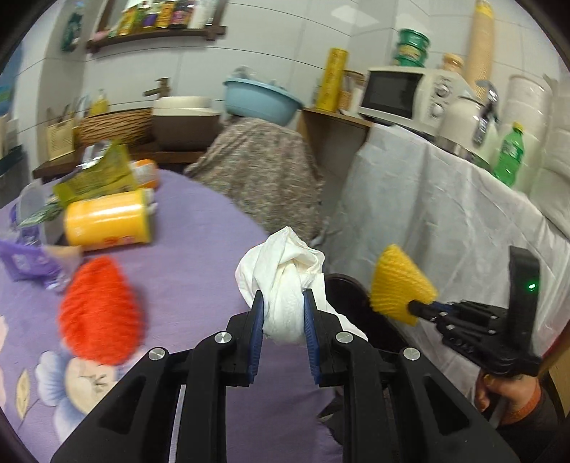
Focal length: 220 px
**is the white tissue wad behind the spot at (x=143, y=196) depth-wise
Answer yes or no.**
No.

**Is there a toppled yellow can in this image? Answer yes or no.**
Yes.

**At what distance from the camera does the purple floral table near (x=199, y=232) appear, in meters? Answer in a sentence.**
I'd estimate 0.282m.

**Estimate depth: the spot at (x=226, y=138). In meters, please. Tell me briefly.**
About 0.671m from the camera.

